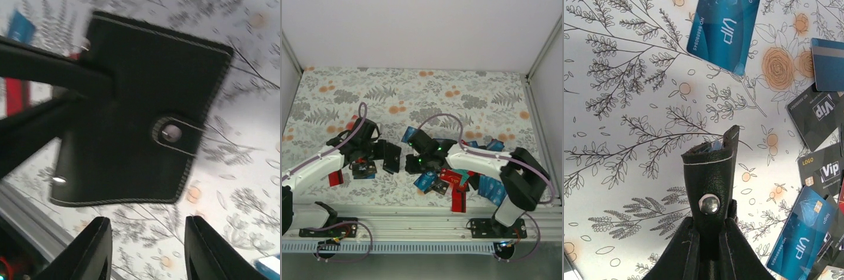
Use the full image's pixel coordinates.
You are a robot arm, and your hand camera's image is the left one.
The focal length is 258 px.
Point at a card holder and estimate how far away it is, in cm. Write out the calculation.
Pixel: (131, 112)
Edges: (121, 203), (163, 28)
Size in the image = √((163 − 121)² + (203 − 28)²) = 180 px
Actual size ≈ 10.1 cm
Depth = focal length × actual size / size in the image = 258 × 10.1 / 180 = 14.5 cm
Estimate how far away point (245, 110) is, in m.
0.182
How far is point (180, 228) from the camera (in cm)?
21.5
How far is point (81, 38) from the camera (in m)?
0.262
